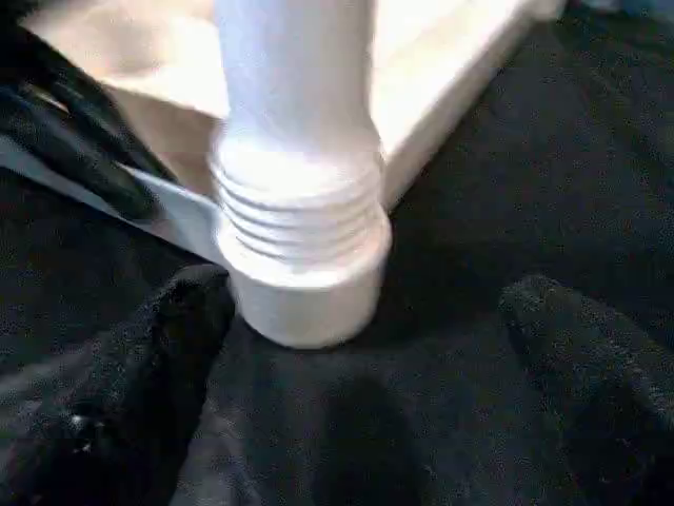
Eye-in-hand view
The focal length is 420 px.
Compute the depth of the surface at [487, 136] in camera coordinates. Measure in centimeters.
29.0
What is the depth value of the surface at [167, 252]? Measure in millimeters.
192
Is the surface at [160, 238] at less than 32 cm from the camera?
Yes.
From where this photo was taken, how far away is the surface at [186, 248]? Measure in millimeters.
195
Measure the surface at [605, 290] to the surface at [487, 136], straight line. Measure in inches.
5.6
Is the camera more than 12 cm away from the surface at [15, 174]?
Yes.
